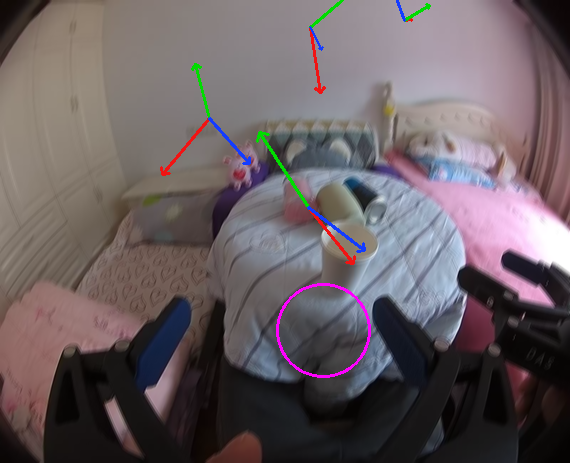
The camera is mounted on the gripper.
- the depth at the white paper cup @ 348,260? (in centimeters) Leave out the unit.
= 23.9
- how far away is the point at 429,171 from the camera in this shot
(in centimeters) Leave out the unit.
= 100.8
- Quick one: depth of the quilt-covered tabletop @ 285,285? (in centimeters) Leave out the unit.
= 32.8
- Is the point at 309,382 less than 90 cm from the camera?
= yep
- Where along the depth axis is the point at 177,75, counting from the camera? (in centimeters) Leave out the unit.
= 117.0
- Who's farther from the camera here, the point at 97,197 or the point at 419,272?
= point at 97,197
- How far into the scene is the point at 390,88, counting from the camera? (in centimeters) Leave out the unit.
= 105.3
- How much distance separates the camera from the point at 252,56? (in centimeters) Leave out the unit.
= 109.0
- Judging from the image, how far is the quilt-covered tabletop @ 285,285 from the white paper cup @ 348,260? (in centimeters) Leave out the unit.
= 12.2
